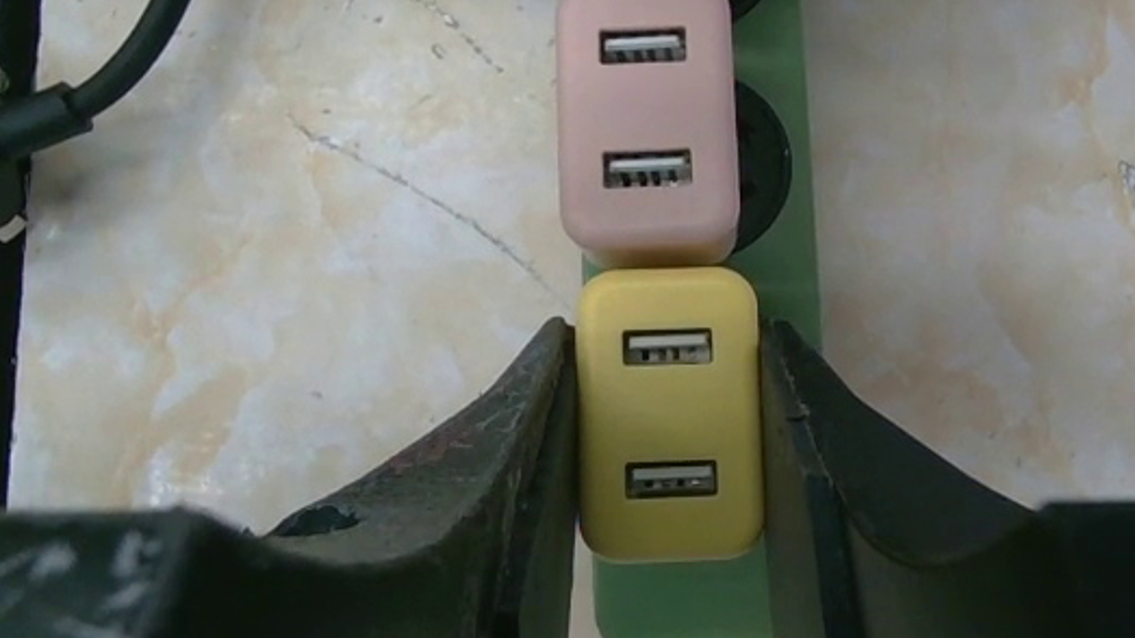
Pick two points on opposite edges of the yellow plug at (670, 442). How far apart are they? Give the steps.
Physical size ≈ 3.9 cm
Endpoints: (665, 270), (674, 561)
Size in pixels = √((674 - 665)² + (561 - 270)²) = 291 px
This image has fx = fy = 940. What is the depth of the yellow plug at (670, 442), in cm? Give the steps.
Depth = focal length × physical size / size in pixels = 940 × 3.9 / 291 = 12.6 cm
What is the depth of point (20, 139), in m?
0.19
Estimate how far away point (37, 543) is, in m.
0.03
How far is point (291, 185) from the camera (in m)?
0.22
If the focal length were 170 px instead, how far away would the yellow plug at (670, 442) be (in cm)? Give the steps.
Depth = focal length × physical size / size in pixels = 170 × 3.9 / 291 = 2.3 cm
